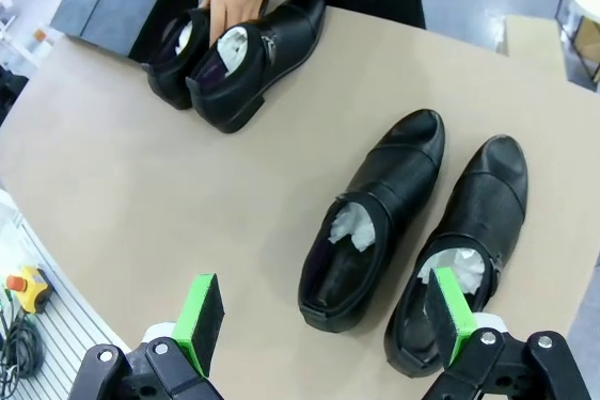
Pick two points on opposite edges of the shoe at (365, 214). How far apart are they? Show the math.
Physical size ≈ 7.1 cm
Edges: (336, 198), (402, 235)
Apparent size = √((402 - 336)² + (235 - 198)²) = 76 px
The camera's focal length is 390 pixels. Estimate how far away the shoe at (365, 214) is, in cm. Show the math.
Depth = focal length · physical size / apparent size = 390 · 7.1 / 76 = 36.4 cm
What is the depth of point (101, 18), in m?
0.66
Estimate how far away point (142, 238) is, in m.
0.51
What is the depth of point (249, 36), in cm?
47.5
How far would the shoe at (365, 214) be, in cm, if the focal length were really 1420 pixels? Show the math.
Depth = focal length · physical size / apparent size = 1420 · 7.1 / 76 = 132.7 cm
